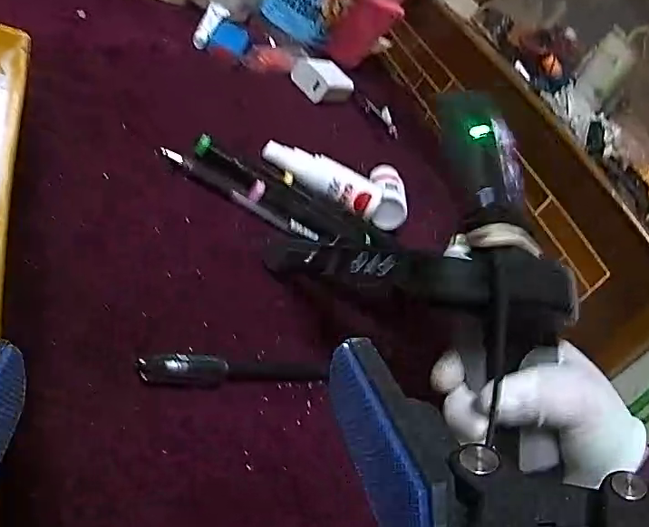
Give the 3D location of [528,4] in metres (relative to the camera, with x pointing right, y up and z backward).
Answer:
(0.621, 0.695, -1.398)

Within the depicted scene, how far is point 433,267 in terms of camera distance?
9.54 inches

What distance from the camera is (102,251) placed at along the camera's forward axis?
0.268 meters

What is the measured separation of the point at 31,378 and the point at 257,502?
0.369 feet

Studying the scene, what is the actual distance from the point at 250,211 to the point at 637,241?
2.983 ft

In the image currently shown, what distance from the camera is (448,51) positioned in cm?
134.8

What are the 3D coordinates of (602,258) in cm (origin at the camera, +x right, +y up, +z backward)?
(57.2, -0.4, -104.1)

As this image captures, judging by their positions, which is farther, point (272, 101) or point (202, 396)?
point (272, 101)

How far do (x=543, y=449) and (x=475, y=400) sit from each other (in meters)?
0.045

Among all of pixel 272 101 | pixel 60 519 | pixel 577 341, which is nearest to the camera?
pixel 60 519

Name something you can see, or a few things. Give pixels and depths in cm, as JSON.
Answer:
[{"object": "white charger", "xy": [322, 81], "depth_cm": 56.1}, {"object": "black pen", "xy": [222, 366], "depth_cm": 26.1}, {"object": "white tray", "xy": [0, 188], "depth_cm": 20.4}]

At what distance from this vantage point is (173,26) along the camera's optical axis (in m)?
0.497

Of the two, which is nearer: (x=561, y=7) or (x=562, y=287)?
(x=562, y=287)

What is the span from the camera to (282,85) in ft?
1.820

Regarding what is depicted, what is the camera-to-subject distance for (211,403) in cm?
25.3

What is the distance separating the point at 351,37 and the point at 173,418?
21.99 inches

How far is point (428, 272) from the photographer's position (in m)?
0.243

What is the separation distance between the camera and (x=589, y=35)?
4.090 feet
